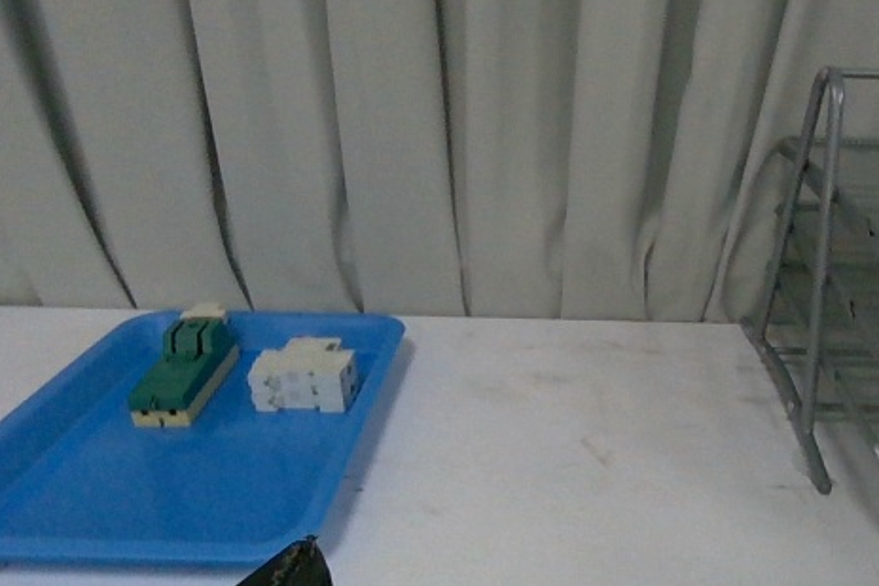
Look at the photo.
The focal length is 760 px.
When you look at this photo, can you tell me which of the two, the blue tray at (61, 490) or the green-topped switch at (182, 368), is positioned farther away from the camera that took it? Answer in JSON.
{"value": "green-topped switch"}

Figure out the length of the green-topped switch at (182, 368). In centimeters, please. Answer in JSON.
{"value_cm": 11.5}

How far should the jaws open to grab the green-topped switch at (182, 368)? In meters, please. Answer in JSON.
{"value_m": 0.056}

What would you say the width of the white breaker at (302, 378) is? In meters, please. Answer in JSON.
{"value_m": 0.084}

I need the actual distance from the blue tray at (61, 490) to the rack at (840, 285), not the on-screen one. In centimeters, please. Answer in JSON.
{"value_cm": 57.0}

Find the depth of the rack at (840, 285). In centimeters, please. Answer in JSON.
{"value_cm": 53.7}

